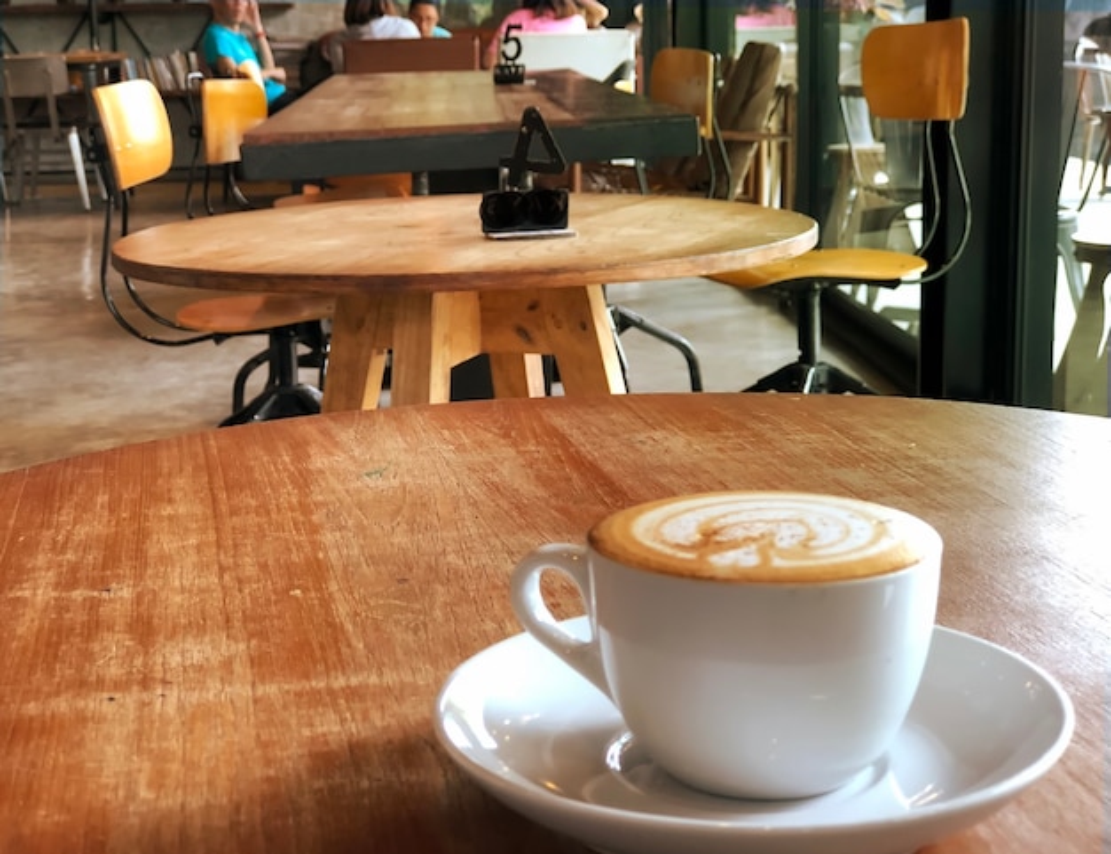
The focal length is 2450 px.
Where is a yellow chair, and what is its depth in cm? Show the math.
Position in the image: (895, 96)
Endpoints: (795, 391), (955, 18)
Size in pixels = √((955 − 795)² + (391 − 18)²) = 406 px
True size ≈ 73.8 cm
Depth = focal length × true size ÷ size in pixels = 2450 × 73.8 ÷ 406 = 445.3 cm
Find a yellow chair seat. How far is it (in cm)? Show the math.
Position in the image: (831, 268)
Endpoints: (710, 277), (925, 263)
Size in pixels = √((925 − 710)² + (277 − 263)²) = 215 px
True size ≈ 39.6 cm
Depth = focal length × true size ÷ size in pixels = 2450 × 39.6 ÷ 215 = 451.3 cm
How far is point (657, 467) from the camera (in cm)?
195.2
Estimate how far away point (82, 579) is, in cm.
180.5
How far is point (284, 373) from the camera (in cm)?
478.2
